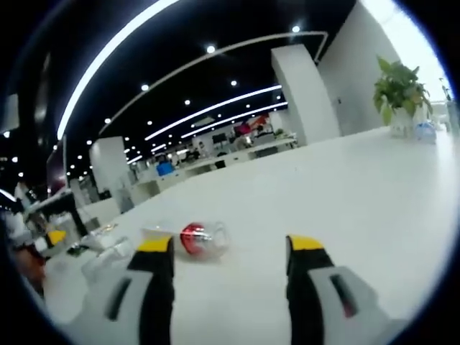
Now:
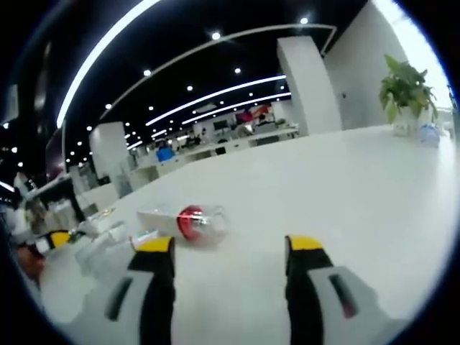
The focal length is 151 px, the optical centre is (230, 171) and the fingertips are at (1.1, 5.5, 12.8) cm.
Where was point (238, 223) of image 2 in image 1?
[240, 235]
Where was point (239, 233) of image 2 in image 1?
[241, 247]
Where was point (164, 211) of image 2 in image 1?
[166, 227]
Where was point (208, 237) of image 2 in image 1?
[210, 252]
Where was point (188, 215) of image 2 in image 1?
[191, 232]
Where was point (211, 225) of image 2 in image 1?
[213, 240]
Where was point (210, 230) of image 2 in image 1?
[212, 245]
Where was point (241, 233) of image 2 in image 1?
[243, 246]
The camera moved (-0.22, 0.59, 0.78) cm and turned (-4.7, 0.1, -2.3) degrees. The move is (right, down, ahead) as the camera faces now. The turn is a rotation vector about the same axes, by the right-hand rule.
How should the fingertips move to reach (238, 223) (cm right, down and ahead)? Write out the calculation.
In image 1: (240, 235)
Lens distortion: small
Corrected for the turn = (240, 235) rotated by (4.7, -0.1, 2.3) degrees = (237, 221)
Shift in y = 221 − 223 = -2 px, too small to triangulate
Depth ≈ 19.2 cm
Right of the camera ≈ 1.2 cm
Down from the camera ≈ 6.9 cm
Offset = (right, down, depth) − fingertips = (1.2, 6.9, 19.2) − (1.1, 5.5, 12.8) = (0.1, 1.4, 6.4) cm
Is that point where the fingertips would close? no
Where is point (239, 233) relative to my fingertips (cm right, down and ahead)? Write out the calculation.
In image 1: (241, 247)
Lens distortion: small
Corrected for the turn = (241, 247) rotated by (4.7, -0.1, 2.3) degrees = (238, 232)
Shift in x = 238 − 239 = -1 px, too small to triangulate
Depth ≈ 16.9 cm
Right of the camera ≈ 1.1 cm
Down from the camera ≈ 7.5 cm
Offset = (right, down, depth) − fingertips = (1.1, 7.5, 16.9) − (1.1, 5.5, 12.8) = (0.0, 2.0, 4.1) cm
Is that point where the fingertips would close? no
